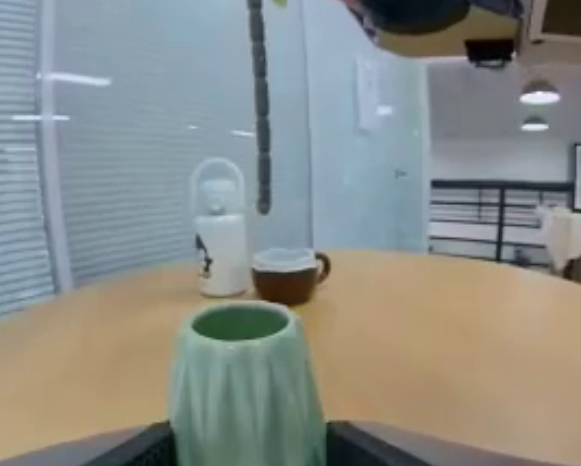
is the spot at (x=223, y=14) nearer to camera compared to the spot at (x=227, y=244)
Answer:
no
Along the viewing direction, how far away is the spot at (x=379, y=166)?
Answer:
216.0 centimetres, roughly.
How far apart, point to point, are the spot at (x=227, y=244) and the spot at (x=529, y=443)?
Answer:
Approximately 43.0 centimetres.
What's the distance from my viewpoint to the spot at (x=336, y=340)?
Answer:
Depth: 34.1 centimetres.
